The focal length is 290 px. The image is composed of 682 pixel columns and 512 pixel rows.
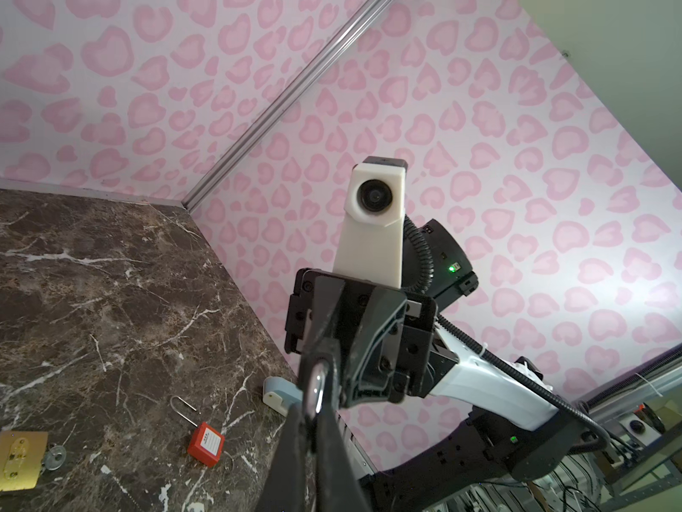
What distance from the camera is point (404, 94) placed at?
74.7 cm

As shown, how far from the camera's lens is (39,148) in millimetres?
405

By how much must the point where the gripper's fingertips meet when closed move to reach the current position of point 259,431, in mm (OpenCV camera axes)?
(-148, 265, 444)

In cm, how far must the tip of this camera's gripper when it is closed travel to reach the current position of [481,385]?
29.4

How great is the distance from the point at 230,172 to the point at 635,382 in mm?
1087

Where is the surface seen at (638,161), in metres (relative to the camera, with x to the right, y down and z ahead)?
(0.643, -0.194, 0.712)

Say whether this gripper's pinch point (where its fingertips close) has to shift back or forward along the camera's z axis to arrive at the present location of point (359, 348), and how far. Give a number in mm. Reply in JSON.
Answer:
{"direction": "forward", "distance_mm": 55}

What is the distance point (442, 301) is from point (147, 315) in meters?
0.476

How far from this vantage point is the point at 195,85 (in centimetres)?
53.4

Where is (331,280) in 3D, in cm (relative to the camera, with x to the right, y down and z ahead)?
(-0.8, 1.6, 19.5)

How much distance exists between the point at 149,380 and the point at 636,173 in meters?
1.042

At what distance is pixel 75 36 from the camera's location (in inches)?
13.33

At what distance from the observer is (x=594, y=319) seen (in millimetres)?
738

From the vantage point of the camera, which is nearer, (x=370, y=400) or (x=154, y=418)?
(x=370, y=400)

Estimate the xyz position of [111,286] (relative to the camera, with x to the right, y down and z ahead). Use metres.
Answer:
(-0.386, 0.047, 0.436)

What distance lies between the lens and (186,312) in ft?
1.805

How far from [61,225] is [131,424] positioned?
1.060ft

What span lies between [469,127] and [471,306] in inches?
16.29

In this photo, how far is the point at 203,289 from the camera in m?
0.636

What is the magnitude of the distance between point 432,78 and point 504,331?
24.13 inches

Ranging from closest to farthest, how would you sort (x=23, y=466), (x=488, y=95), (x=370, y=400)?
(x=370, y=400)
(x=23, y=466)
(x=488, y=95)

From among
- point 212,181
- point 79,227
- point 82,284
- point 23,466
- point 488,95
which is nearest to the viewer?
point 23,466

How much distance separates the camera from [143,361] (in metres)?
0.413

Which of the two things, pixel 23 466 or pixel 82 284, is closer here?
pixel 23 466

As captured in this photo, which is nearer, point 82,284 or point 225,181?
point 82,284

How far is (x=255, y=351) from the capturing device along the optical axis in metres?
0.670

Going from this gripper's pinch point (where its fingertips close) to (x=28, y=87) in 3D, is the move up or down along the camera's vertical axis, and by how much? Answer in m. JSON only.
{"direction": "up", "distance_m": 0.266}
